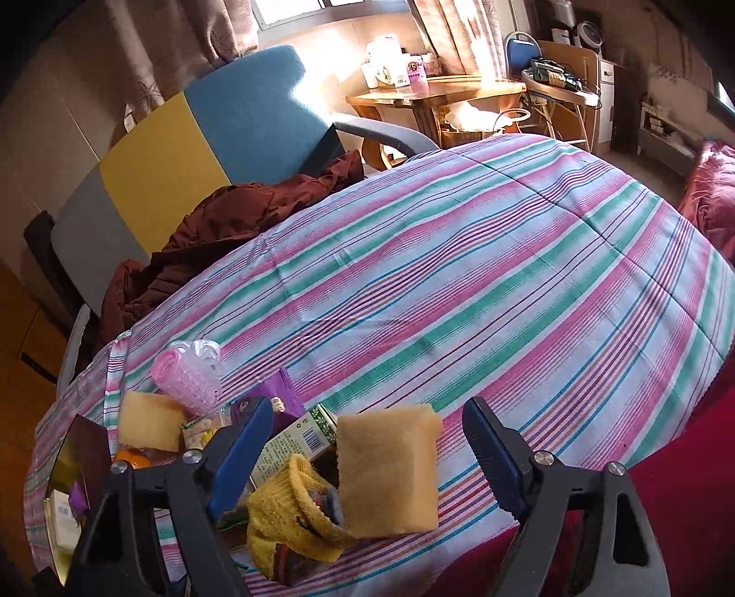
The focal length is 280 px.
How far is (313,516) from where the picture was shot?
0.115m

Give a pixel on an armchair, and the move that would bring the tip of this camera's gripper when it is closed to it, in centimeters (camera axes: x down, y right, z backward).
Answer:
(206, 133), offset (-60.6, -48.4, -48.0)

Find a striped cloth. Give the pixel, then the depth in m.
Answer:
[482, 276], 0.239 m

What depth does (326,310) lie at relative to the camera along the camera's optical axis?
266 millimetres

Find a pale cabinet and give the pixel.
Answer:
(607,83)

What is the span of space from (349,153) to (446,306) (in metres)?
0.453

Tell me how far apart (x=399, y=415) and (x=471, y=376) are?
3.06 inches

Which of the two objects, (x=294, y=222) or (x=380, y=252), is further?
(x=294, y=222)

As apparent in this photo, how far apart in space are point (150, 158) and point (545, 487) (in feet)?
3.409

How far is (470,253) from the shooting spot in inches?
10.11

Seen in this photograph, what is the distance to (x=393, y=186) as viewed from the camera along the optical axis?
14.31 inches

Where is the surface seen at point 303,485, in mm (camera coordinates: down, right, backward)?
(86, -33, -128)

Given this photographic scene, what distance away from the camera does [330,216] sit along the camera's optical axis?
353 millimetres

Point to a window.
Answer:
(330, 13)

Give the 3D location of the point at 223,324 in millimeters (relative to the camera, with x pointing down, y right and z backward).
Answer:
(4, -162, -294)

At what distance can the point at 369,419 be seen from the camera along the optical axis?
0.474ft

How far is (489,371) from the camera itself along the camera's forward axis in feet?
0.617

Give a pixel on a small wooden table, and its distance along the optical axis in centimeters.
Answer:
(441, 92), 62.6 centimeters

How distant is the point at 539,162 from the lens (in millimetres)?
327

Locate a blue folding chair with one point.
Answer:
[519,50]

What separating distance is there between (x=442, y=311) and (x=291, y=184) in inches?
18.90

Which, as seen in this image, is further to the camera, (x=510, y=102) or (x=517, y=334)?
(x=510, y=102)

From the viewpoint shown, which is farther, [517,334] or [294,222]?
[294,222]
